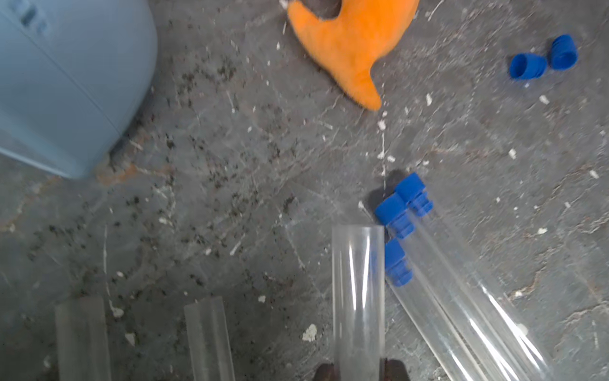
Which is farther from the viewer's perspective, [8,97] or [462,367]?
[462,367]

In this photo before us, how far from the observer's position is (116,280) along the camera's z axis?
159mm

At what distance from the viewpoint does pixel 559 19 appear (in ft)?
0.716

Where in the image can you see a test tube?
(356, 287)

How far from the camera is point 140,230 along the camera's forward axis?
166mm

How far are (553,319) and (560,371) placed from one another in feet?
0.081

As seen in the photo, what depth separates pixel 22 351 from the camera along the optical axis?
0.494 feet

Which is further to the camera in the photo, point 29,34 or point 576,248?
point 576,248

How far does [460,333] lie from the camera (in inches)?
5.91

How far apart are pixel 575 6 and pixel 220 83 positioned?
10.76 inches

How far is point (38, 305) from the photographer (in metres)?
0.156

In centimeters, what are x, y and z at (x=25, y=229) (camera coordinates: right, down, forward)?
(-12.0, 1.7, 16.5)

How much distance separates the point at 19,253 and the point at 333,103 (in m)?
0.160

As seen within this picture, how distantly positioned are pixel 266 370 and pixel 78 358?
0.245 ft

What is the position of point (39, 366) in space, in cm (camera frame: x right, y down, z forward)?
(-10.5, 6.7, 14.9)

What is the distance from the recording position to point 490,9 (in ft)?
0.713

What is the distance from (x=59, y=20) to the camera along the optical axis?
11.3 centimetres
